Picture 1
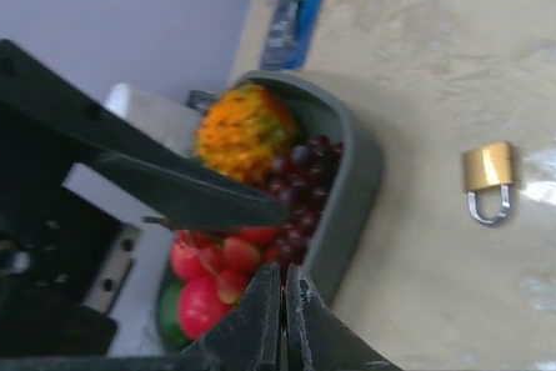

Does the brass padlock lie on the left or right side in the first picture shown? Right.
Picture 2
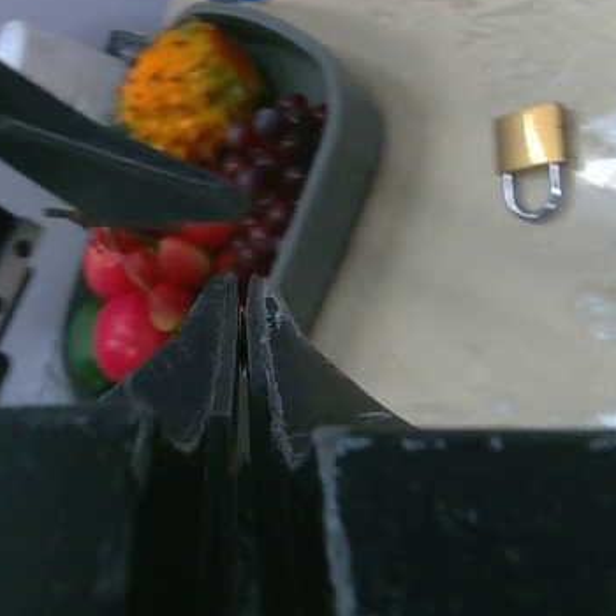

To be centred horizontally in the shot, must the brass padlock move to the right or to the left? Left.
